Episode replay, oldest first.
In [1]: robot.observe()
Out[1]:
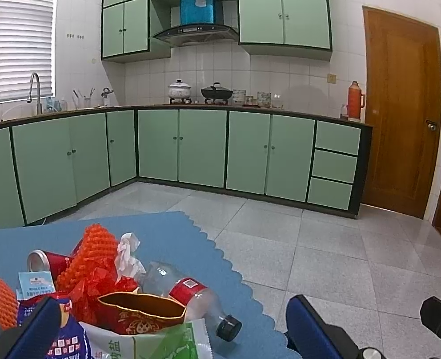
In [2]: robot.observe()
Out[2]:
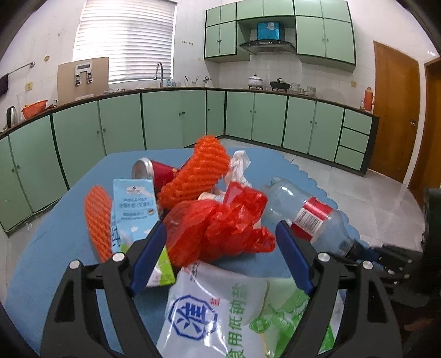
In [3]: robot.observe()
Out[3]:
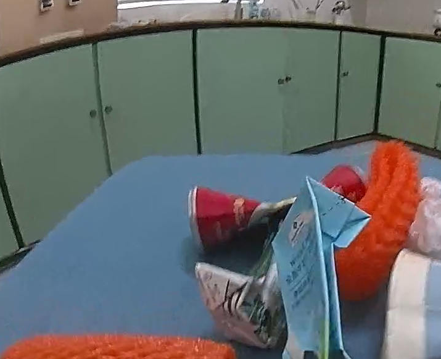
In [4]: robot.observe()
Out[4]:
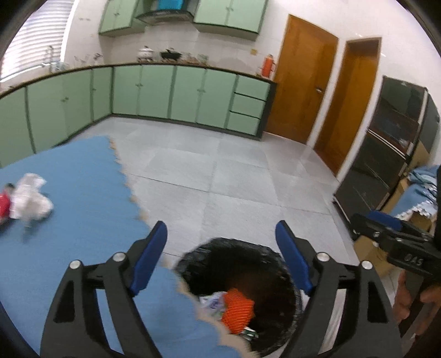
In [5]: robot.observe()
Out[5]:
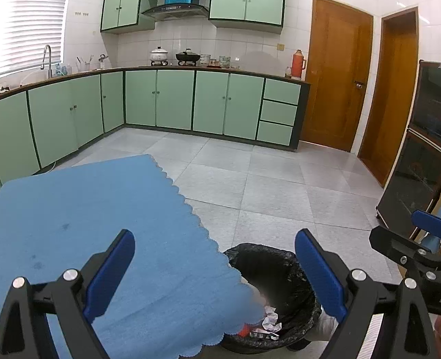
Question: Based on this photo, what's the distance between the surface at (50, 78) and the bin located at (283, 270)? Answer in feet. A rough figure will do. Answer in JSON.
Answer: {"value_ft": 8}

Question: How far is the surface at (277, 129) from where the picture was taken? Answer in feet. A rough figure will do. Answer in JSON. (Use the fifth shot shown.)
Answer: {"value_ft": 7}

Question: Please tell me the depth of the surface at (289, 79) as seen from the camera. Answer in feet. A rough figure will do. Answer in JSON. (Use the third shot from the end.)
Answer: {"value_ft": 6}

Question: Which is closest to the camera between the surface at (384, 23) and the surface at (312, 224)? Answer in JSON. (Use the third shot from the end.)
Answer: {"value": "surface at (312, 224)"}

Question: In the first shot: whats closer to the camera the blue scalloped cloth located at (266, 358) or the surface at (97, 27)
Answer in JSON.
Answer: {"value": "blue scalloped cloth located at (266, 358)"}

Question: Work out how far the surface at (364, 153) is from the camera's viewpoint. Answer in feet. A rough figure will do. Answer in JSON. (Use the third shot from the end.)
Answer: {"value_ft": 7}

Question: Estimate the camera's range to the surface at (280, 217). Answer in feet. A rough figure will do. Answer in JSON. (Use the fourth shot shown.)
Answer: {"value_ft": 3}

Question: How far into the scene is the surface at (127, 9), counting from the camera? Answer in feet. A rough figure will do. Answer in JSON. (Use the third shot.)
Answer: {"value_ft": 6}

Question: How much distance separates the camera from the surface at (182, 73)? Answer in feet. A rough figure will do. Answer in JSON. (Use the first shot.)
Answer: {"value_ft": 9}

